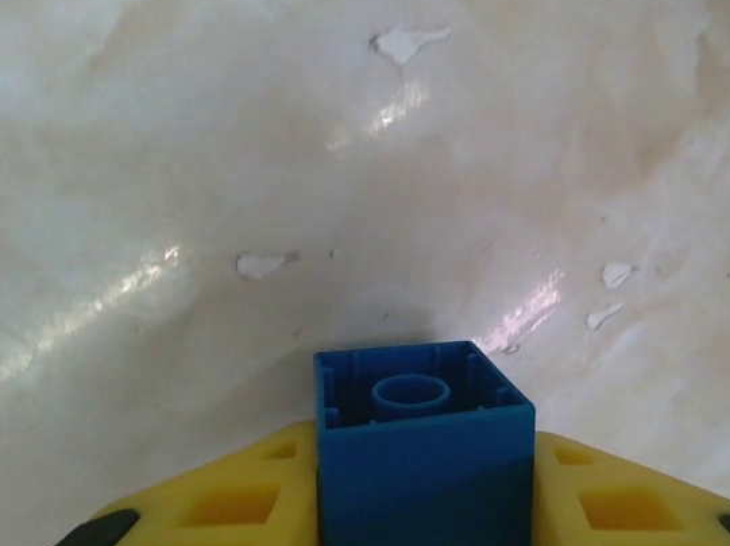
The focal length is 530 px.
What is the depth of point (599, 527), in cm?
7.2
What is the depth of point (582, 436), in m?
0.132
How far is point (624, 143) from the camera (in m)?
0.124
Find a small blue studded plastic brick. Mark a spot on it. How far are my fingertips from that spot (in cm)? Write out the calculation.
Where the fingertips would meet: pixel (427, 458), depth ≈ 9.4 cm
Small blue studded plastic brick: pixel (427, 429), depth ≈ 7.3 cm
Forward = object depth - fingertip depth = 7.3 - 9.4 = -2.1 cm
Right of the fingertips ≈ 0.0 cm
Down from the fingertips ≈ -1.2 cm
Straight-line distance = √(forward² + right² + down²) = √((-2.1)² + 0.0² + (-1.2)²) = 2.4 cm
